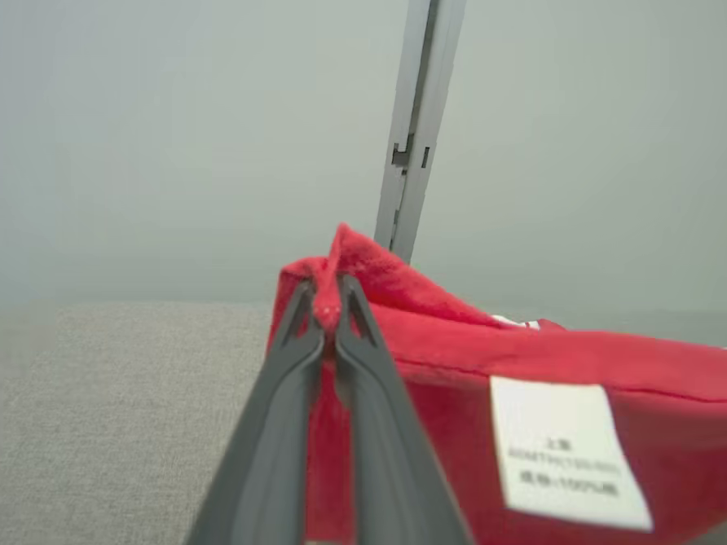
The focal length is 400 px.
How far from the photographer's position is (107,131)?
543mm

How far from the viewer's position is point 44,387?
0.268 metres

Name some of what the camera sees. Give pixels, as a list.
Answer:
- white care label (561, 454)

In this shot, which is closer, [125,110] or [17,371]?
[17,371]

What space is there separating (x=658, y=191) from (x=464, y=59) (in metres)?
0.473

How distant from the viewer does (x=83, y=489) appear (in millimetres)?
208

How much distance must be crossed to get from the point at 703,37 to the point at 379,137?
0.561 meters

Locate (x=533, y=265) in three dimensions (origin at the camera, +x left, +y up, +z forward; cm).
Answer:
(-33.1, 1.6, 81.2)

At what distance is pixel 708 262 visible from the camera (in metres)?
0.909

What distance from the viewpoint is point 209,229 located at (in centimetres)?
64.3

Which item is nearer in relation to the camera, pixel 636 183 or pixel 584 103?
pixel 584 103

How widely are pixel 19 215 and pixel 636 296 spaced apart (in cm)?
119.2

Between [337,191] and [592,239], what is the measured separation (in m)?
0.514

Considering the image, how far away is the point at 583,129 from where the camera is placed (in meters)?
0.705

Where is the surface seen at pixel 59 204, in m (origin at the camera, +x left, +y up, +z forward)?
(0.480, 0.109, 0.571)

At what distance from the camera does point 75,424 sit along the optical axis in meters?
0.244

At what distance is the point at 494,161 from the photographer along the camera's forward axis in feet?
2.291

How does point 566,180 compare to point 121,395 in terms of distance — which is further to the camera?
point 566,180
